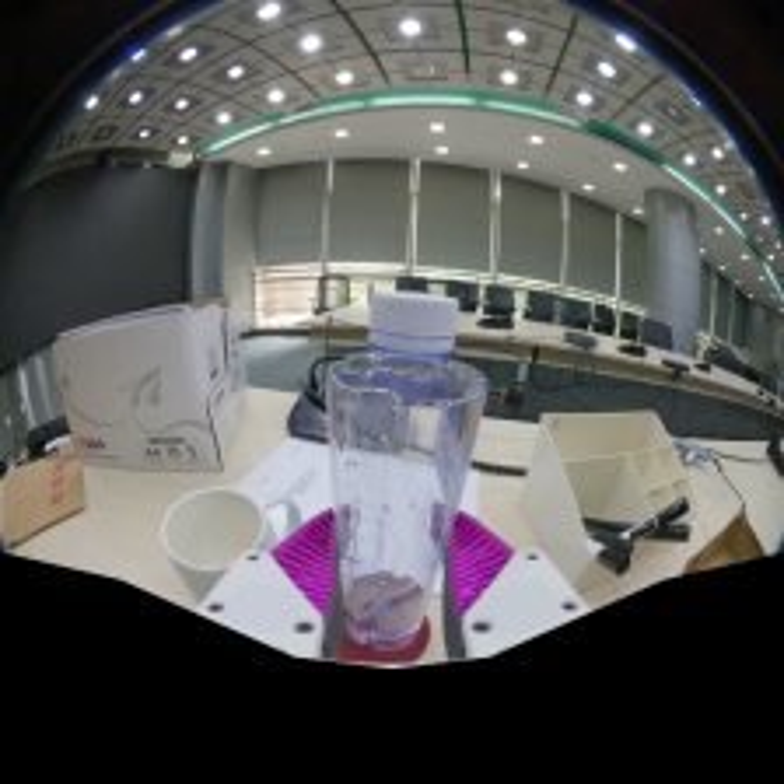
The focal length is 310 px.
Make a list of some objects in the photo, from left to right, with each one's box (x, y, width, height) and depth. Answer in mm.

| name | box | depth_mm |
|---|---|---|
| white mug | [161, 486, 140, 116] | 195 |
| white paper sheet | [234, 438, 246, 98] | 388 |
| black office chair | [396, 276, 31, 18] | 4340 |
| black office chair | [444, 280, 36, 32] | 4434 |
| black office chair | [476, 284, 38, 45] | 4482 |
| beige desk organizer | [522, 410, 174, 182] | 273 |
| black office chair | [525, 290, 31, 32] | 4333 |
| black office chair | [564, 298, 28, 31] | 4335 |
| black office chair | [592, 304, 24, 32] | 4492 |
| black office chair | [620, 312, 20, 28] | 4445 |

